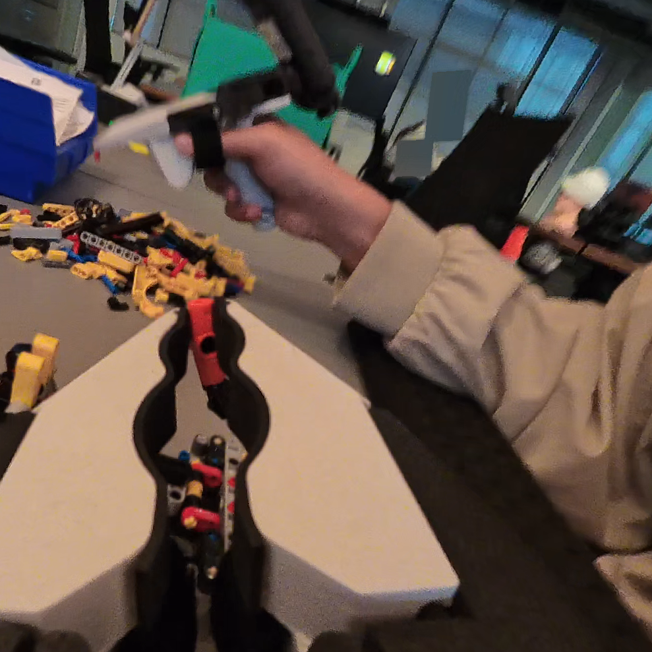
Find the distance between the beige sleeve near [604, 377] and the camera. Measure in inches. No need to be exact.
17 in
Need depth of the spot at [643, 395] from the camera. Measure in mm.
427 mm
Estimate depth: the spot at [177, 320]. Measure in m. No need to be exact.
0.12 m
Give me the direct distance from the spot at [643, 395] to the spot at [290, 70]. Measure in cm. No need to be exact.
34 cm
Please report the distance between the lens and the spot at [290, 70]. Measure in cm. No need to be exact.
42 cm
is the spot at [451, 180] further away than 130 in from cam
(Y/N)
N
